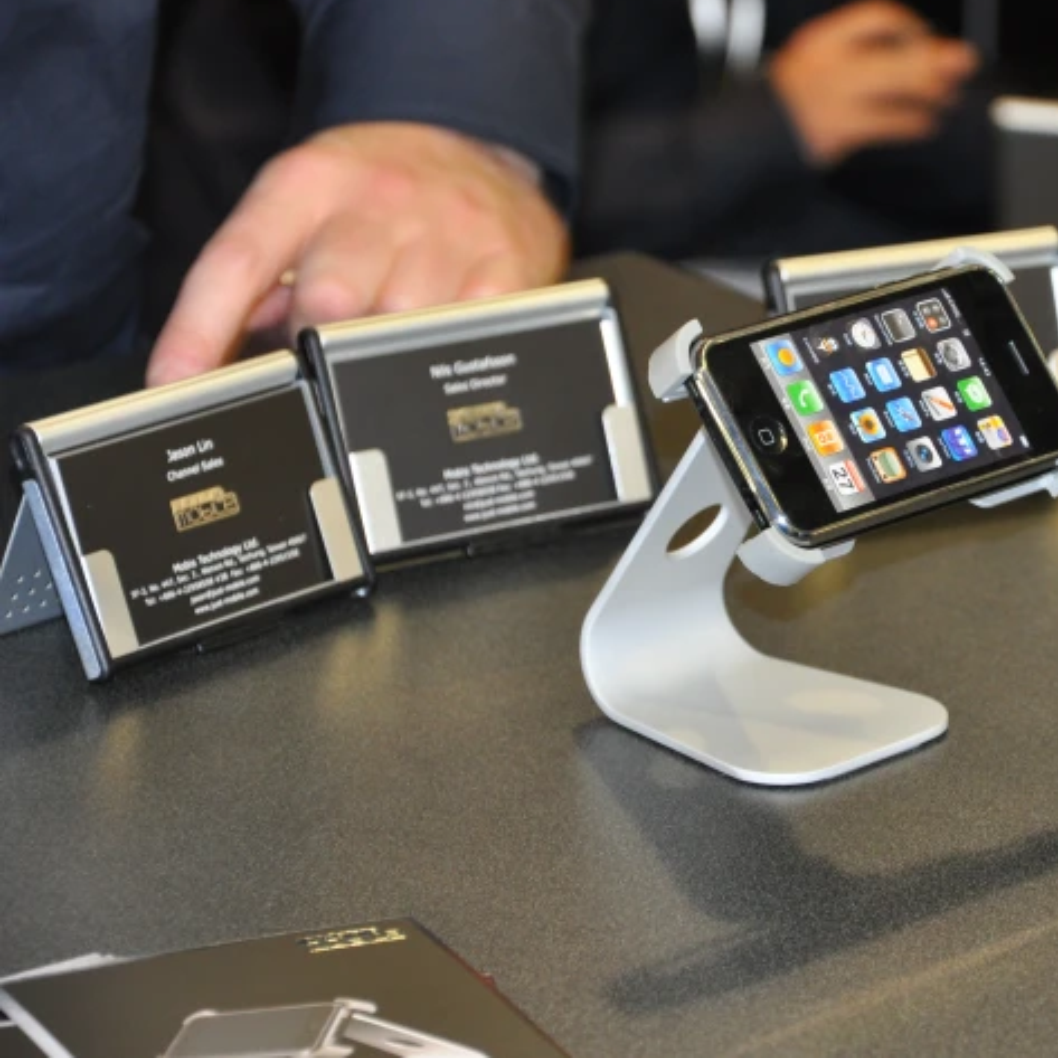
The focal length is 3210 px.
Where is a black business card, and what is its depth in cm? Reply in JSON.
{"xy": [477, 432], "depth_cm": 107.2}
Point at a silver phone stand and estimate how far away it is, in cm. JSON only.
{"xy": [701, 645], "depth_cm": 99.9}
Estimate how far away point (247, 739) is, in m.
0.97
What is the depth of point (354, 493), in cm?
105.2
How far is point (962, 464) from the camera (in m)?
0.96
